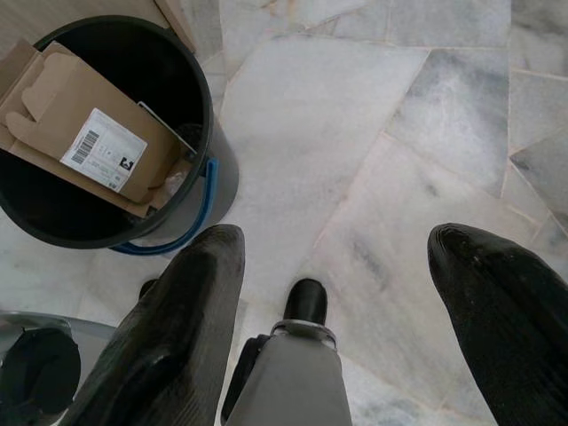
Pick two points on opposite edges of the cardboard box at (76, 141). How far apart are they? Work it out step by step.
Real size ~ 14.3 cm
Endpoints: (59, 177), (107, 81)
Size in the image = sqrt((107 - 59)**2 + (177 - 81)**2) = 107 px
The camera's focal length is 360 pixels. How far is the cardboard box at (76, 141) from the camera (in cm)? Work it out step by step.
Distance = focal length * real size / size in the image = 360 * 14.3 / 107 = 48.1 cm
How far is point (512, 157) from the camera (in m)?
0.65
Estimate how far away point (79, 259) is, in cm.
70.2
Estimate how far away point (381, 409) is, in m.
0.60
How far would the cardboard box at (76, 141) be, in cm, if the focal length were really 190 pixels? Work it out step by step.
Distance = focal length * real size / size in the image = 190 * 14.3 / 107 = 25.4 cm
